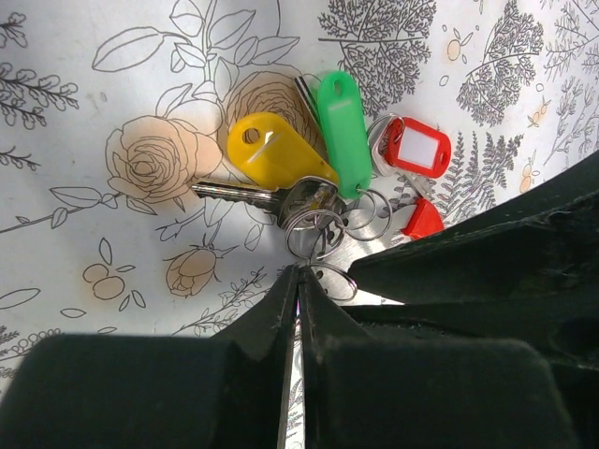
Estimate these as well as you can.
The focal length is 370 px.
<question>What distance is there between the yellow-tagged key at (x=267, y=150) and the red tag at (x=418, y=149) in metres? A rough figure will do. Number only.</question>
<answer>0.08</answer>
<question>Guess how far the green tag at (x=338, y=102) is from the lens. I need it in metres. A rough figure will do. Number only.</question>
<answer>0.13</answer>
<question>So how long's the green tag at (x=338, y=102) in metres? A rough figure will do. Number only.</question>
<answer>0.05</answer>
